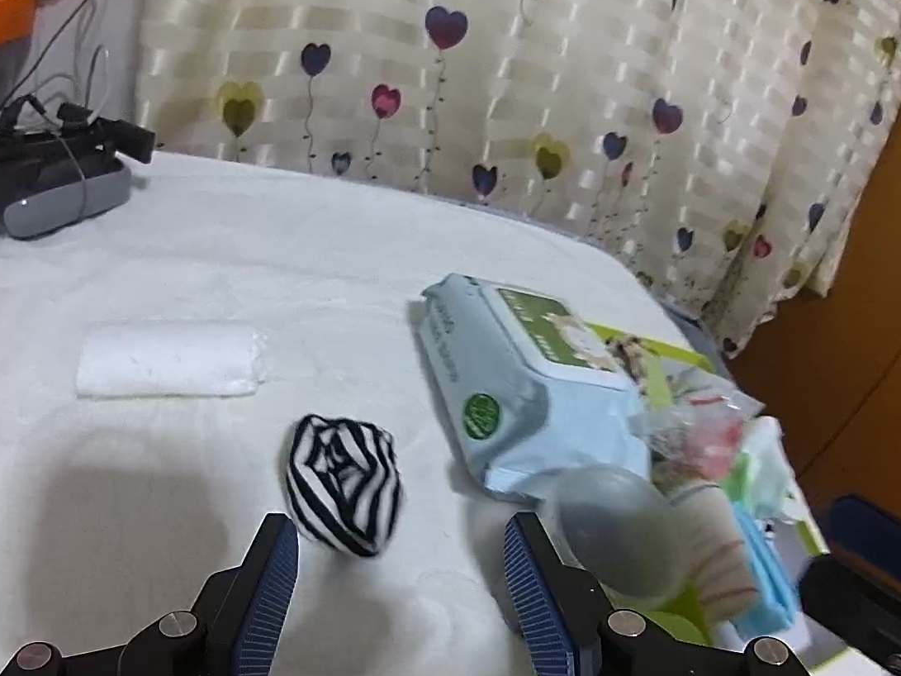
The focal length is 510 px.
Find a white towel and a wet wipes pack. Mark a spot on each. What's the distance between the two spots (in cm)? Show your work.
White towel: pixel (130, 359), depth ≈ 22.9 cm
Wet wipes pack: pixel (533, 392), depth ≈ 22.8 cm
Offset in the image plane ≈ 19.6 cm
Depth offset = 22.9 - 22.8 = 0.1 cm
Straight-line distance = √(offset in the image plane² + depth offset²) = √(19.6² + 0.1²) = 19.6 cm
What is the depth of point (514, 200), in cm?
75.0
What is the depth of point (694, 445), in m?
0.228
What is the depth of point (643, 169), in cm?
77.9
